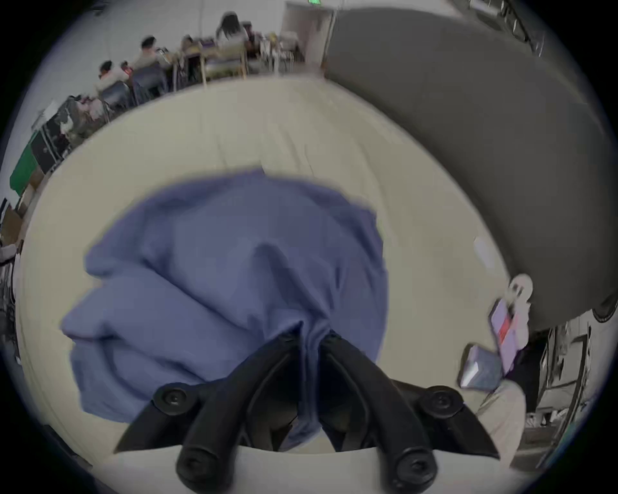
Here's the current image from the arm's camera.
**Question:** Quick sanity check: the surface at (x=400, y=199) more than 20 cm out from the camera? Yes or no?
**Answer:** yes

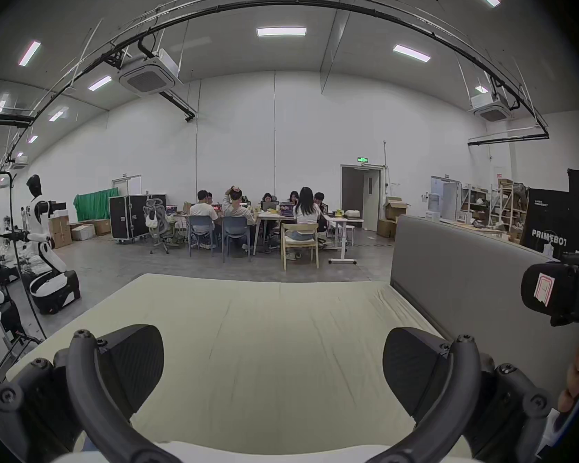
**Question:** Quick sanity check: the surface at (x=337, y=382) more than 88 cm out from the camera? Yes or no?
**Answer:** no

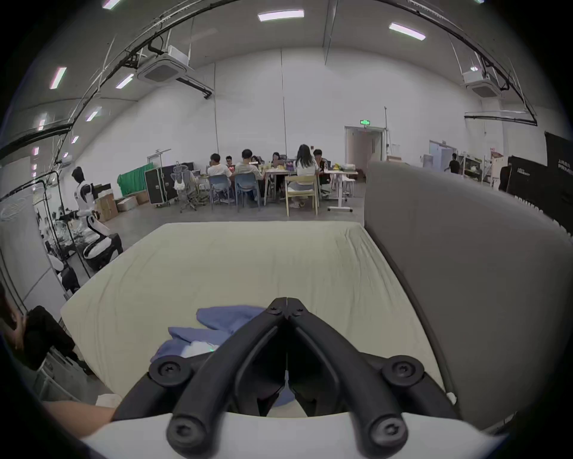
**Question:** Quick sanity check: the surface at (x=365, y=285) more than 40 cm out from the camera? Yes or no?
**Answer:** yes

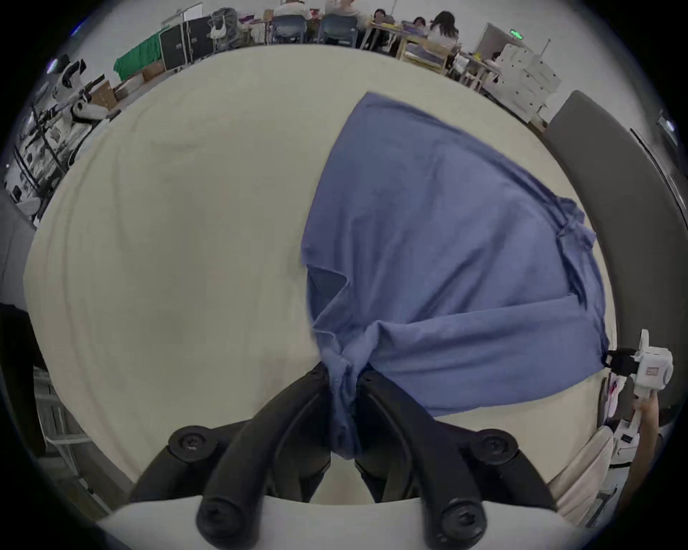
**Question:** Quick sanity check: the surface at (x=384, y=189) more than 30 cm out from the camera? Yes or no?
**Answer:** no

